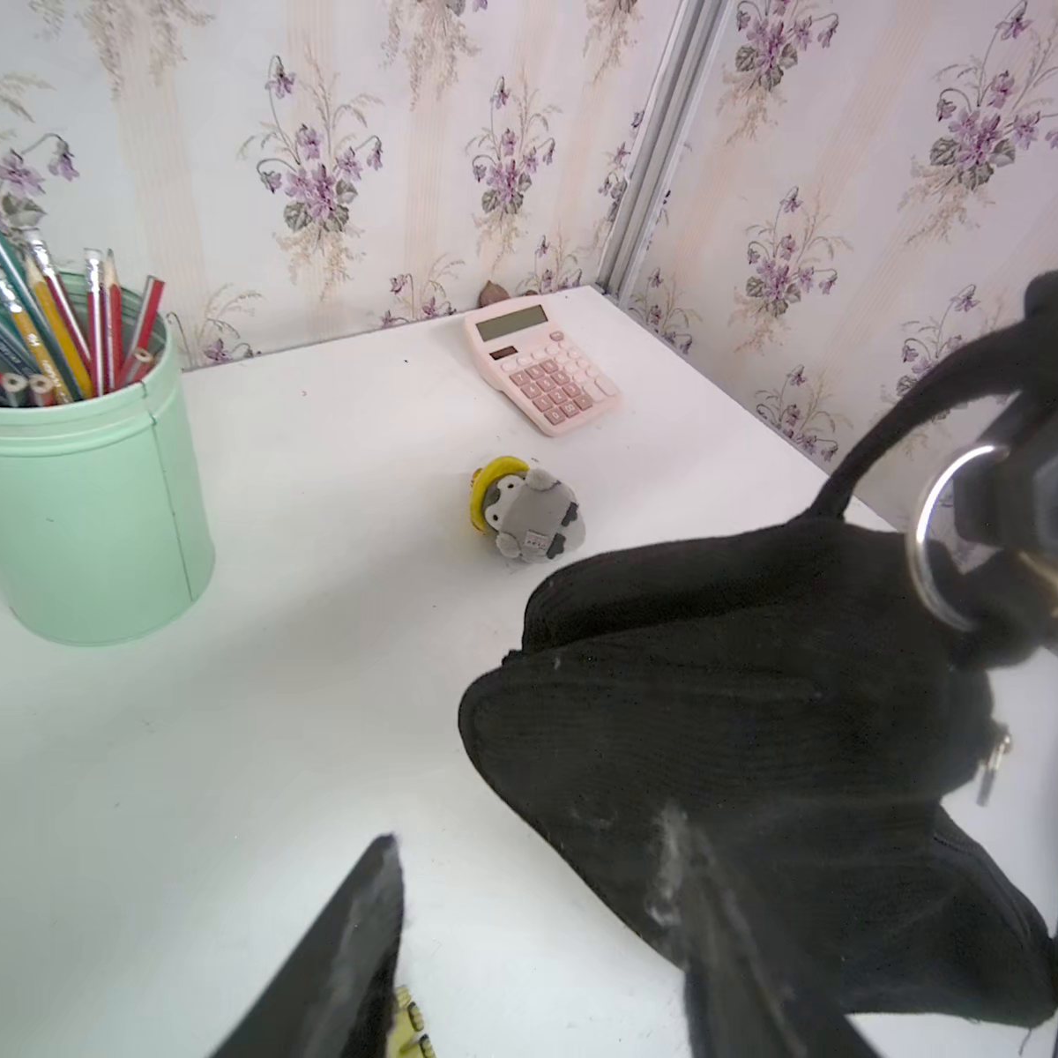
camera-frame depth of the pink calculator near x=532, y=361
Roughly 0.595 m.
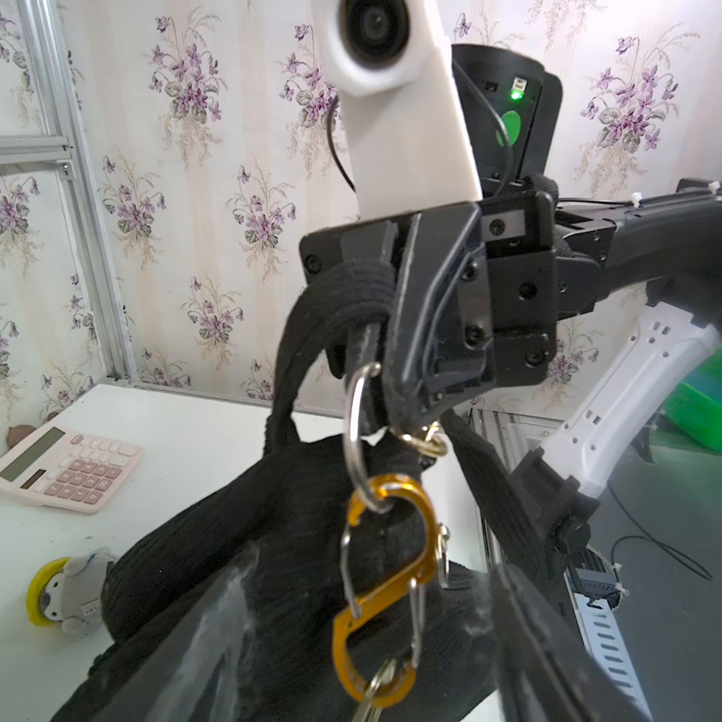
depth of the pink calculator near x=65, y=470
Roughly 0.554 m.
